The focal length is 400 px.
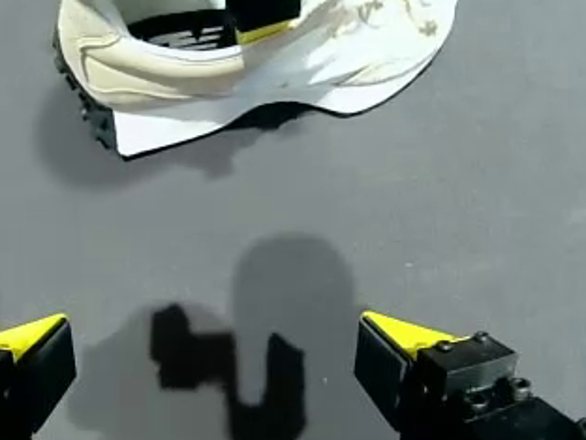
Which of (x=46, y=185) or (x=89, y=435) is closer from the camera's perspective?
(x=89, y=435)

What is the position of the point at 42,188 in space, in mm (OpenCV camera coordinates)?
(-164, -18, 224)

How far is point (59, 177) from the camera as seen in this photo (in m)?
0.23

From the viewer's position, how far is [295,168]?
10.09 inches

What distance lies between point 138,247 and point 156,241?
12 millimetres

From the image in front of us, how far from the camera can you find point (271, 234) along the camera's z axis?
9.57 inches

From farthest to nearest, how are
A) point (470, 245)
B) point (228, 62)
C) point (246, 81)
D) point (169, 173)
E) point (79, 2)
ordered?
1. point (470, 245)
2. point (169, 173)
3. point (246, 81)
4. point (228, 62)
5. point (79, 2)

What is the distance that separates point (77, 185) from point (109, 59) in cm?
9.8

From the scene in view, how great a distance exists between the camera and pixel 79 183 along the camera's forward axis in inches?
9.06

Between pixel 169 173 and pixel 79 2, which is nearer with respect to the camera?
pixel 79 2

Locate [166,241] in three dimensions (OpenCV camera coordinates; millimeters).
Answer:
(-76, 14, 231)

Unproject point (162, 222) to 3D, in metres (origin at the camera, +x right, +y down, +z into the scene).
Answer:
(-0.079, 0.002, 0.234)

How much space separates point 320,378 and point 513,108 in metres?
0.27

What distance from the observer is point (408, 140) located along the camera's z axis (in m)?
0.28

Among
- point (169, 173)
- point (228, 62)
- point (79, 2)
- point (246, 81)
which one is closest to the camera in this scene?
point (79, 2)

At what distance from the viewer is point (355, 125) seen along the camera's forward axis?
27.2 cm

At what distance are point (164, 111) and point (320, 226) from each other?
119mm

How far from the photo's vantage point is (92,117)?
23.6 cm

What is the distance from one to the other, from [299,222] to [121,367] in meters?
0.14

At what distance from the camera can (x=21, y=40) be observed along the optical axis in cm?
24.9

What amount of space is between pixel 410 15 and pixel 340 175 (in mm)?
118

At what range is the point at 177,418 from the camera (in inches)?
8.10

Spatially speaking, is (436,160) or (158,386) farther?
(436,160)
